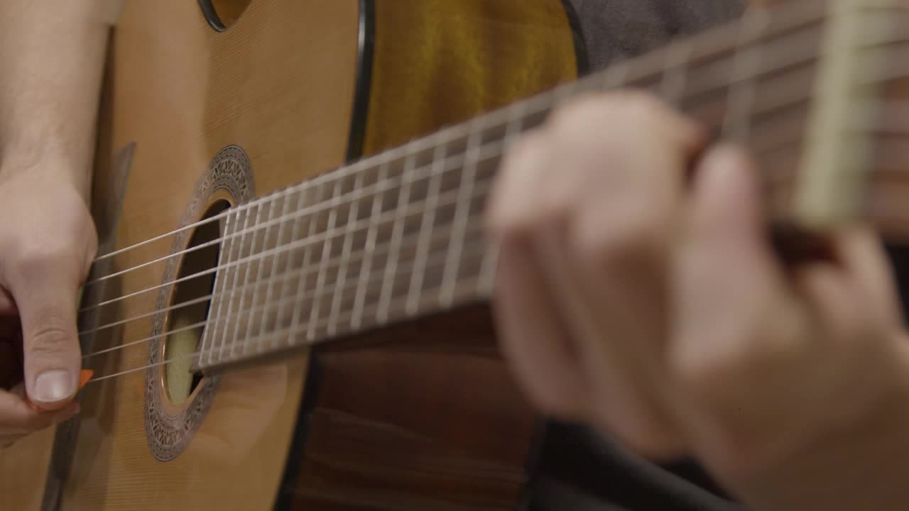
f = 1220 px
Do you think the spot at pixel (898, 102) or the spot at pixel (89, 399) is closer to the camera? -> spot at pixel (898, 102)
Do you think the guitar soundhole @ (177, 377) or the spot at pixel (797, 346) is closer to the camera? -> spot at pixel (797, 346)
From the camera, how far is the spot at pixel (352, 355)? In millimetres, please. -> 426
